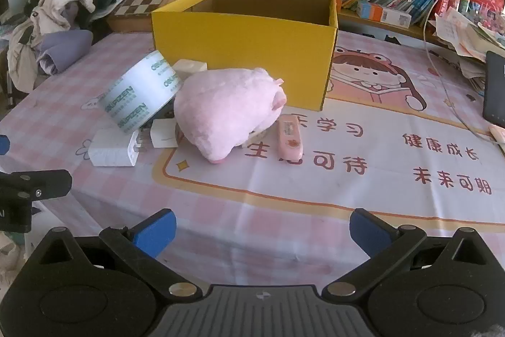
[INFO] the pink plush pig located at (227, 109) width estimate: 10.3 cm
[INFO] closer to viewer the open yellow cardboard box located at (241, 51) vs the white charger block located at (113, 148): the white charger block
